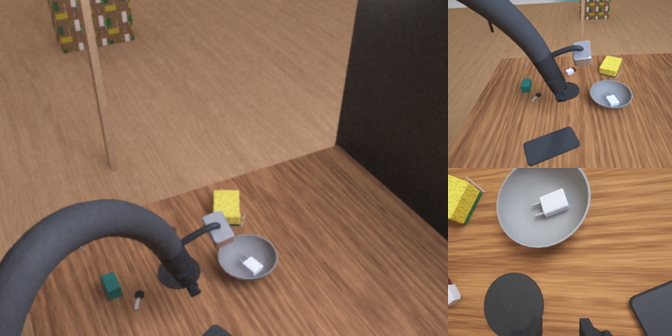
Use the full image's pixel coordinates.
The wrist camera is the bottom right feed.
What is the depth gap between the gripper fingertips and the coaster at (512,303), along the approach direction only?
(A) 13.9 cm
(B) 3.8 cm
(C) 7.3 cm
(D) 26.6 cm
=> (C)
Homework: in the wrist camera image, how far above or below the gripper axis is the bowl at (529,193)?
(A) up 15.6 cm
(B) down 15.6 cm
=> (A)
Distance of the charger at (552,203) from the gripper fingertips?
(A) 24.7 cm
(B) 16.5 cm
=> (B)
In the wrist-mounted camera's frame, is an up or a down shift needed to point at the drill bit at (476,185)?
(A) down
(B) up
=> (B)
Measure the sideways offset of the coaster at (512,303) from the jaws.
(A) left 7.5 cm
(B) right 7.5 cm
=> (A)
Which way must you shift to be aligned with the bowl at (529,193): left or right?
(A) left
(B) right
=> (A)
